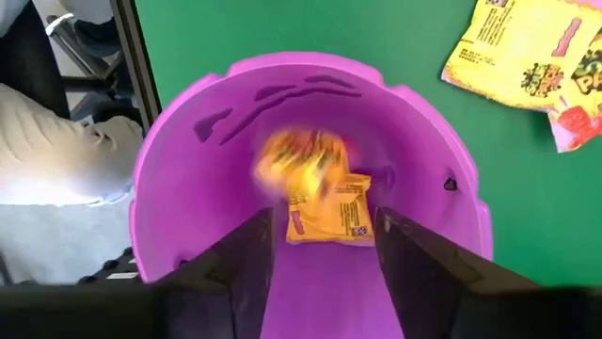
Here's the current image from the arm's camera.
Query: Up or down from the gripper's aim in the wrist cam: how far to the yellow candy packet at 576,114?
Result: up by 1.7 centimetres
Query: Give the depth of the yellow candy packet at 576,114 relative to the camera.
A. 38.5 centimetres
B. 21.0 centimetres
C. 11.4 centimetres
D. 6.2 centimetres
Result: B.
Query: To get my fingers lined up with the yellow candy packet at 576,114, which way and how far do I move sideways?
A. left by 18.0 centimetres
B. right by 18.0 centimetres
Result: B.
